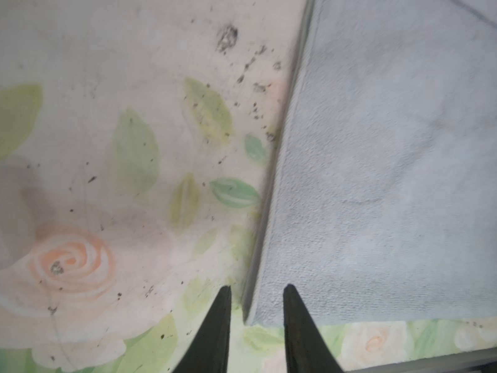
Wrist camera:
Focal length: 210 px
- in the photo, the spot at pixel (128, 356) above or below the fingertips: below
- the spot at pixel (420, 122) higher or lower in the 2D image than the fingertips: higher
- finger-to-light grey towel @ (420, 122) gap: 202mm
